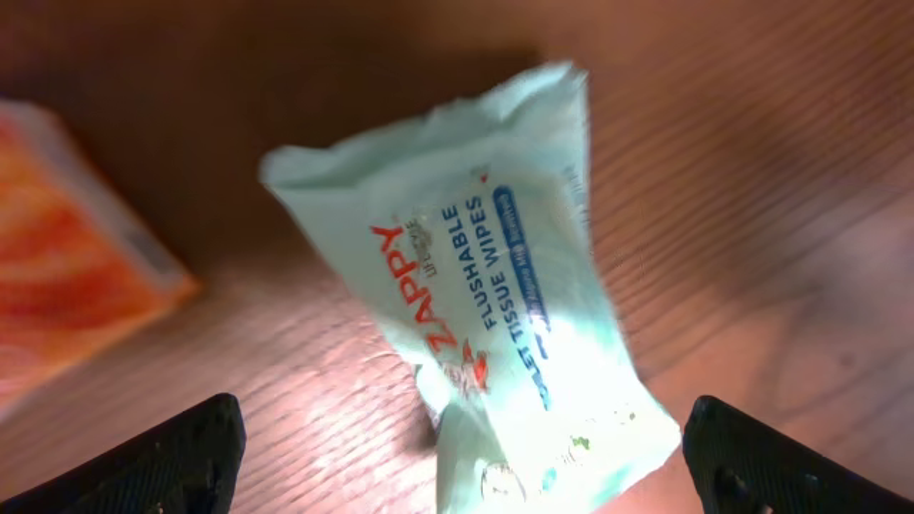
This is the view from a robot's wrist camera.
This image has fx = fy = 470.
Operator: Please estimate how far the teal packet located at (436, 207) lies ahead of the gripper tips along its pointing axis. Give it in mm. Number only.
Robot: 25
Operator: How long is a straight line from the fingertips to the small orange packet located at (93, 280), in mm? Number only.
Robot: 81
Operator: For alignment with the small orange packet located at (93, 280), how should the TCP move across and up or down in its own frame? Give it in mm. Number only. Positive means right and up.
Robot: (-76, 25)
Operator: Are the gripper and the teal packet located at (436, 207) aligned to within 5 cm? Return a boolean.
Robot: True
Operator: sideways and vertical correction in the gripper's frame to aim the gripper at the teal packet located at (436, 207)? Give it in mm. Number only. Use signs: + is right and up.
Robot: (-4, 37)
